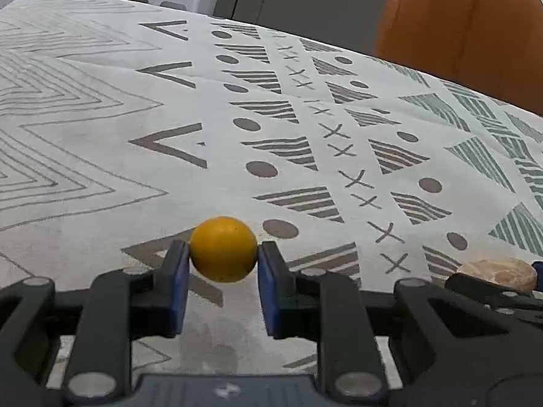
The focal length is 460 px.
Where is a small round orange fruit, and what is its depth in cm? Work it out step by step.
Pixel: (222, 242)
Edges: (223, 216), (223, 282)
Span in the image = 282 - 216 = 66 px
Actual span: about 2.2 cm
Depth = focal length * actual span / span in the image = 460 * 2.2 / 66 = 15.3 cm
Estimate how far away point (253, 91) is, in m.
0.333
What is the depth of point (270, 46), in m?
0.414
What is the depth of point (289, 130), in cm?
30.0
